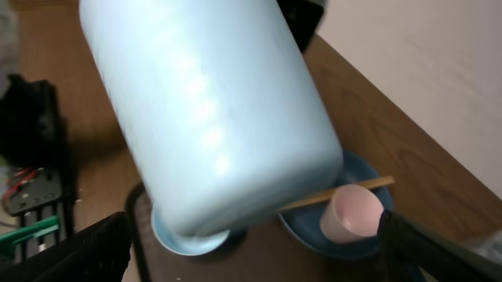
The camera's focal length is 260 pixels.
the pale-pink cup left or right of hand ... Right.
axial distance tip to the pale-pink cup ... 0.233m.
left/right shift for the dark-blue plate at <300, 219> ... 0.087m right.
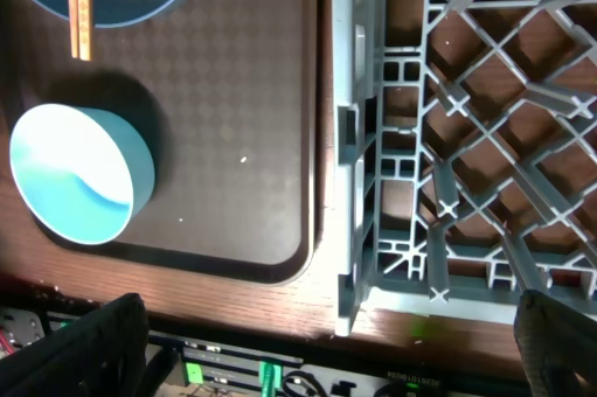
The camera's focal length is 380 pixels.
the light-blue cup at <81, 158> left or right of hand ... Left.
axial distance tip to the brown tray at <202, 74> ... 0.237m.
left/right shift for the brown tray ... 0.097m left.
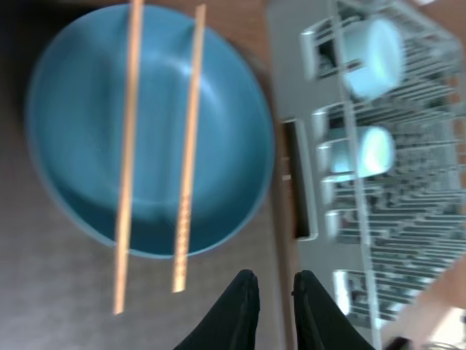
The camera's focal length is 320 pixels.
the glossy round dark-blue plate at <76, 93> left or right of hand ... Left.
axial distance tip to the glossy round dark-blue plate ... 0.172m.
